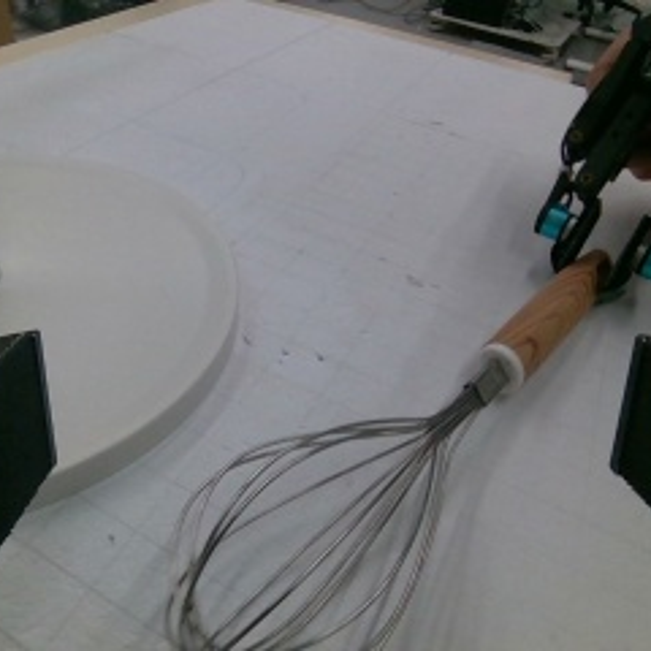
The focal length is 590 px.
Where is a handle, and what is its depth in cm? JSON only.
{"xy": [546, 313], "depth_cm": 24.0}
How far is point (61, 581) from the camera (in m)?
0.16
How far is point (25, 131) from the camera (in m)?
0.35
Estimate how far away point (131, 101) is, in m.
0.41
